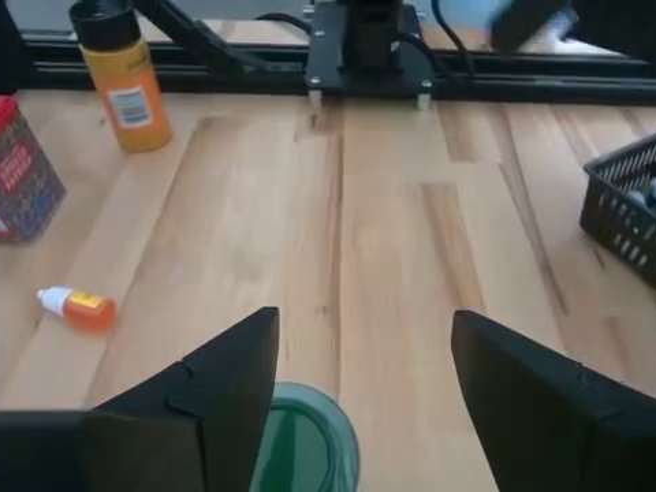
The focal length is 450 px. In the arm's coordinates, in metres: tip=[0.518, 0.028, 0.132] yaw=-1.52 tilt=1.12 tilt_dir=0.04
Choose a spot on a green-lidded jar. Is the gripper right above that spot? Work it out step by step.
Green-lidded jar: pixel (310, 453)
Going straight down, the gripper lands at: (351, 489)
Gap right in the image ≈ -0.016 m
Gap up in the image ≈ -0.018 m (measured in the arm's xy plane; from this camera angle, the point appears above the landing spot)
Image right, in the arm's axes = (cos(yaw), sin(yaw)) = (cos(-1.52), sin(-1.52)) = (0.051, -0.999)
Image up, in the arm's axes = (-sin(yaw), cos(yaw)) = (0.999, 0.051)
Move = gap right * image right + gap up * image up = -0.016 * (0.051, -0.999) + (-0.018) * (0.999, 0.051) = (-0.019, 0.015) m
New position = tip + move = (0.518, 0.028) + (-0.019, 0.015) = (0.499, 0.043) m
Length of the move = sqrt((-0.019)^2 + 0.015^2) = 0.024 m
Lined up (within 0.02 m)? 0.024 >= 0.02, so no
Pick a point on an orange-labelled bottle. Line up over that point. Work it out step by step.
Orange-labelled bottle: pixel (88, 309)
Going straight down, the gripper lands at: (351, 489)
Gap right in the image ≈ -0.152 m
Gap up in the image ≈ 0.090 m
Image right, in the arm's axes = (cos(yaw), sin(yaw)) = (cos(-1.52), sin(-1.52)) = (0.051, -0.999)
Image up, in the arm's axes = (-sin(yaw), cos(yaw)) = (0.999, 0.051)
Move = gap right * image right + gap up * image up = -0.152 * (0.051, -0.999) + 0.090 * (0.999, 0.051) = (0.082, 0.156) m
New position = tip + move = (0.518, 0.028) + (0.082, 0.156) = (0.600, 0.184) m
Length of the move = sqrt(0.082^2 + 0.156^2) = 0.176 m
Already lined up (within 0.02 m)? 0.176 >= 0.02, so no
